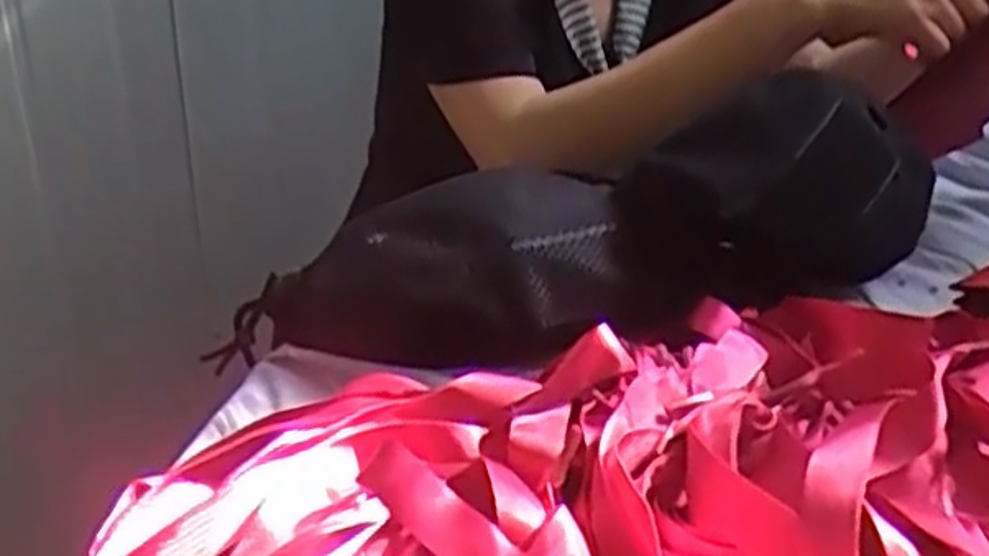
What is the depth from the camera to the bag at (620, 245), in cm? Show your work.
Edge pixels: (284, 341), (907, 141)
Actual span across the view ~ 36.1 cm
Span in the image = sqrt((907 - 284)**2 + (341 - 141)**2) = 654 px
Focal length ~ 1050 px
Distance from the camera = focal length * actual span / span in the image = 1050 * 36.1 / 654 = 58.0 cm
